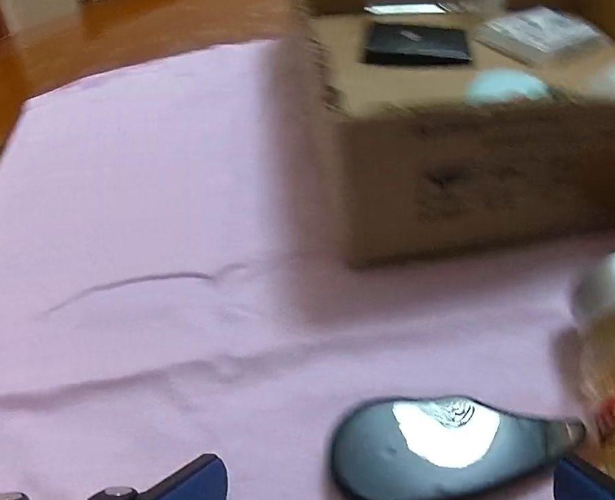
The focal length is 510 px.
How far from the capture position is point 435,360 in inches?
6.95

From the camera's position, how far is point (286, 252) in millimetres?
218

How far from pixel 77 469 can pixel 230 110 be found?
0.706 ft

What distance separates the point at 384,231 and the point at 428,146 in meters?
0.04

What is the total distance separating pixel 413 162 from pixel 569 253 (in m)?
0.09

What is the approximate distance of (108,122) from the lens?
31.3 centimetres

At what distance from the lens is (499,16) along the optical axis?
0.35 meters

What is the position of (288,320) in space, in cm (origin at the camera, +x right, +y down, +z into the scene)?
(-0.8, 2.7, 19.5)

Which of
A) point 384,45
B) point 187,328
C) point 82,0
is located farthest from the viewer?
point 82,0

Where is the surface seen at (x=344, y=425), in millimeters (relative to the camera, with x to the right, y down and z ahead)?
(11, 56, 155)

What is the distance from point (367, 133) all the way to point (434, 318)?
0.08 meters

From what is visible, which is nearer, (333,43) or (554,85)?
(554,85)

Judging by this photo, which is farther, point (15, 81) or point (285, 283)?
point (15, 81)

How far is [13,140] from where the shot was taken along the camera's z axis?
32.7cm

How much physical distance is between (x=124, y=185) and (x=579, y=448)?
0.25 meters

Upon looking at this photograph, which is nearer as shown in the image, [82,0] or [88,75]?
[88,75]

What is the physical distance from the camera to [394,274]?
0.20 metres

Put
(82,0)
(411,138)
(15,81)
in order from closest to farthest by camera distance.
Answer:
1. (411,138)
2. (15,81)
3. (82,0)

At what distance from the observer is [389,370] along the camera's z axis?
176mm

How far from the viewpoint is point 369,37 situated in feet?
0.98

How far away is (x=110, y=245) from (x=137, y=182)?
45 mm

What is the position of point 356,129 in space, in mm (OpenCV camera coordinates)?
(14, -37, 153)

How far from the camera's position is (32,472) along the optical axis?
0.533 ft
